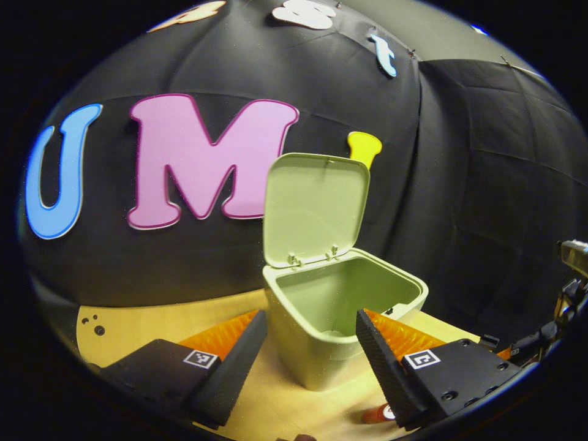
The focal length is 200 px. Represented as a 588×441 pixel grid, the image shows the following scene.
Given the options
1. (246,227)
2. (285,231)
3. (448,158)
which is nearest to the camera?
(285,231)

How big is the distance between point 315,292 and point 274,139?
35.9cm

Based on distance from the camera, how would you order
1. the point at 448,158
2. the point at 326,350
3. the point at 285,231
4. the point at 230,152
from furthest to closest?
the point at 448,158
the point at 230,152
the point at 285,231
the point at 326,350

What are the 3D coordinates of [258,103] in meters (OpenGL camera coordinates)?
(-0.078, 0.270, -0.329)

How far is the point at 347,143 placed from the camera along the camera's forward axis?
47.3cm

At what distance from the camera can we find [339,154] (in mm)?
474

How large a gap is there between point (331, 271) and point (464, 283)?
688mm

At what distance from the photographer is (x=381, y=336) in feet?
0.295

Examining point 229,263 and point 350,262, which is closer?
point 350,262

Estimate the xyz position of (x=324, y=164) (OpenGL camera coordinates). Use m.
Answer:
(0.042, 0.090, -0.265)

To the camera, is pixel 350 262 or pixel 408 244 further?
pixel 408 244

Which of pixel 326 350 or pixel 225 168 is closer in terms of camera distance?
pixel 326 350

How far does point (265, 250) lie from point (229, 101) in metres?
0.323

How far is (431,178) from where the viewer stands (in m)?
0.663

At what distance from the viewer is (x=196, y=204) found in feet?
1.159

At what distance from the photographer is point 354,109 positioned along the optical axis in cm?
44.4

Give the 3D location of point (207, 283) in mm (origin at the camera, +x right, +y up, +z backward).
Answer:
(-228, -184, -456)

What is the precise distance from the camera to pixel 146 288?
0.364 meters

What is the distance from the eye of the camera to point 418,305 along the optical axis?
202 mm

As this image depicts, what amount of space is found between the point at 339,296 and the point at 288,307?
23.8 cm

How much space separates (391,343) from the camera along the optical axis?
80mm

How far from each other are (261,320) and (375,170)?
590 millimetres

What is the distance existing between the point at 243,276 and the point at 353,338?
40.2cm
